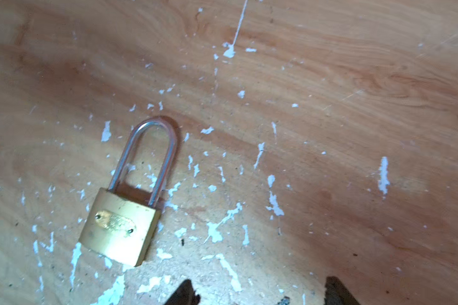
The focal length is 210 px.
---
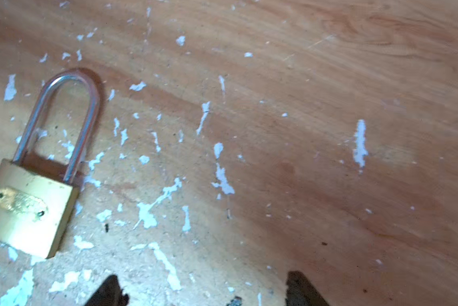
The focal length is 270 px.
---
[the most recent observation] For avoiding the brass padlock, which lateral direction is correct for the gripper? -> right
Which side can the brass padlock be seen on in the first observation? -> left
